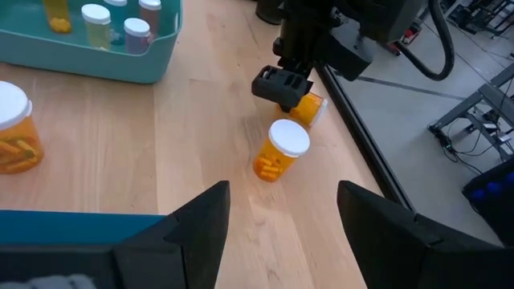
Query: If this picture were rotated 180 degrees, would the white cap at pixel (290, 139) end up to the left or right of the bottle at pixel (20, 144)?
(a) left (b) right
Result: a
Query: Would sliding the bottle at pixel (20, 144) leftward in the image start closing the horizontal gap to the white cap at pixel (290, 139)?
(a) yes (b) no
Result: b
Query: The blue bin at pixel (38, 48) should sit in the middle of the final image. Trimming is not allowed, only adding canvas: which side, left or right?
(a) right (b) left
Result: b
